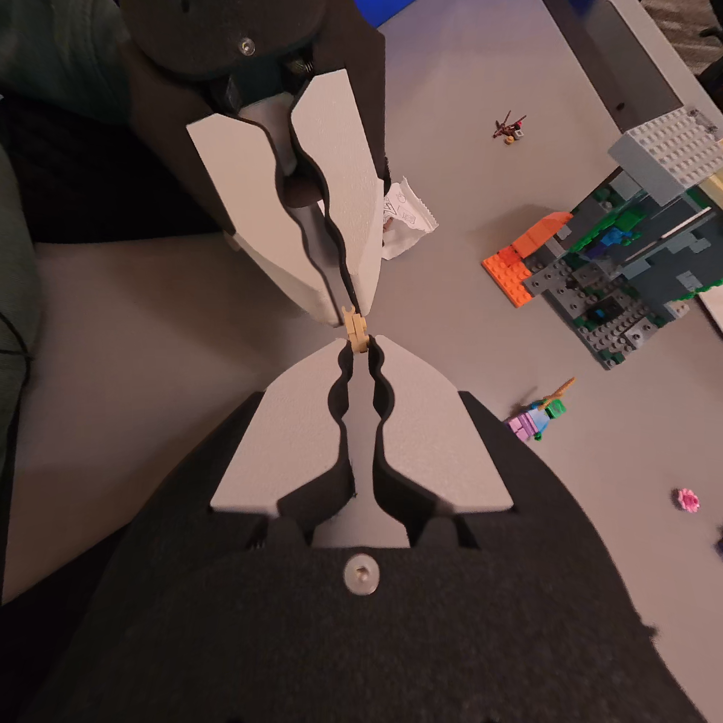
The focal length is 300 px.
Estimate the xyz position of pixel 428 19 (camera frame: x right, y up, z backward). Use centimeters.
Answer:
(7.9, 40.4, -35.8)

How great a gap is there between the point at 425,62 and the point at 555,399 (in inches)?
14.84

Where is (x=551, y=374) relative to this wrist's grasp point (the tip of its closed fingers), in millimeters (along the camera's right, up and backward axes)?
(146, -18, -89)

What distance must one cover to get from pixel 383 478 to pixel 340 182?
0.363ft

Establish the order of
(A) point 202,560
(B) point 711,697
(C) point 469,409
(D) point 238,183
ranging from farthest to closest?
(B) point 711,697, (D) point 238,183, (C) point 469,409, (A) point 202,560

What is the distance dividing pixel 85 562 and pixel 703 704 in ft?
1.14

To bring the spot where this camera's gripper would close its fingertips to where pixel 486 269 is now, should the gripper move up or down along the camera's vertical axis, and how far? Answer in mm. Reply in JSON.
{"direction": "up", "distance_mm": 68}

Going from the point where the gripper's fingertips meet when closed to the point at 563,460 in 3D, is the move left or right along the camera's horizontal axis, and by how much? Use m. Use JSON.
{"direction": "right", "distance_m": 0.142}

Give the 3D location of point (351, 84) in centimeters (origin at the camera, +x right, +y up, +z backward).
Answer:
(-0.4, 10.6, -11.6)

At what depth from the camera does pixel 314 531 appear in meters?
0.17

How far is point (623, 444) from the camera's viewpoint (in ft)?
0.74

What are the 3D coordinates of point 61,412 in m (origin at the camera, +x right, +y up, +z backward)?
(-0.167, -0.029, -0.169)

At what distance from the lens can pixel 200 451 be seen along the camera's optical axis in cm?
7.5

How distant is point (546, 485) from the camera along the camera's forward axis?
6.8cm

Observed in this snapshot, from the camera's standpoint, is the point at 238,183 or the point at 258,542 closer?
the point at 258,542

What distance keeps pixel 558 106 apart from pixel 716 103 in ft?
6.96

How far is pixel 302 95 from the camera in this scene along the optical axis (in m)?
0.12

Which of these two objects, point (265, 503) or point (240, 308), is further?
point (240, 308)

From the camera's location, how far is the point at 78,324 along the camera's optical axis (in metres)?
0.18

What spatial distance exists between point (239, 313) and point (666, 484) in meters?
0.33

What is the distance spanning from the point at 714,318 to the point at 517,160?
23.4 cm

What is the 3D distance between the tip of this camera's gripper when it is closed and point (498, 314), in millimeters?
150

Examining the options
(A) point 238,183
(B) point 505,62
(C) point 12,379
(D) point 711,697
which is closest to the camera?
(A) point 238,183

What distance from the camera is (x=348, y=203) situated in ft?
0.40

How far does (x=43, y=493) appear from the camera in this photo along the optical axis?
15.6 cm

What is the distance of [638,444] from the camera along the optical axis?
0.23m

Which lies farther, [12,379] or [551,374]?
[551,374]
